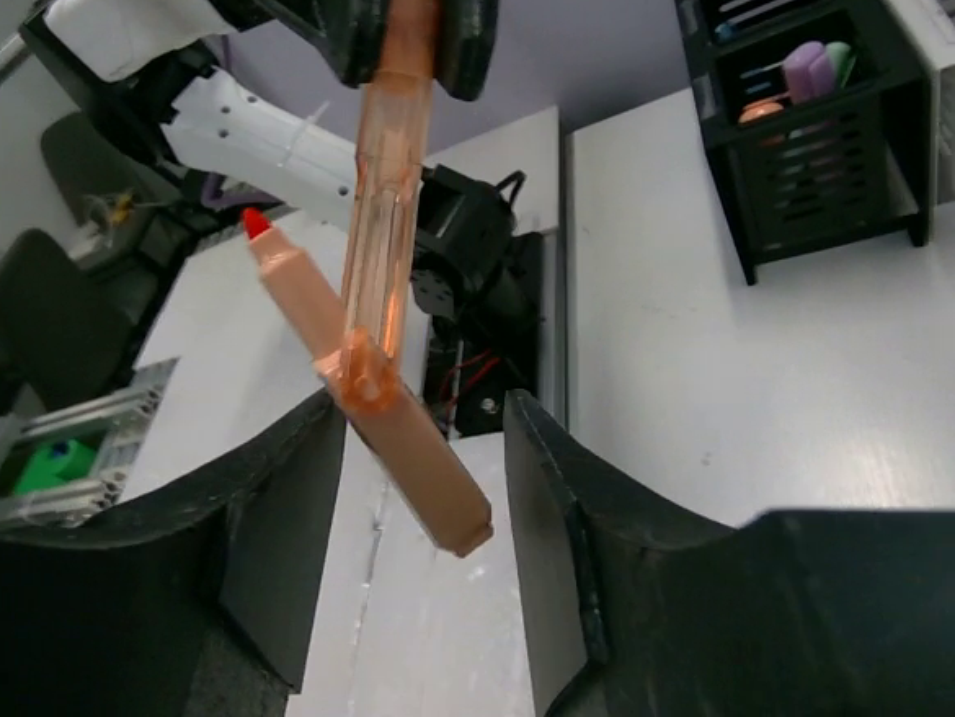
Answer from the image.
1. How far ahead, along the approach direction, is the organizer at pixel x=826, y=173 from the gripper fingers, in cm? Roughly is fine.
23
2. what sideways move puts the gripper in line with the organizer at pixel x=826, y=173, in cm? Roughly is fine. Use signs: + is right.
+23
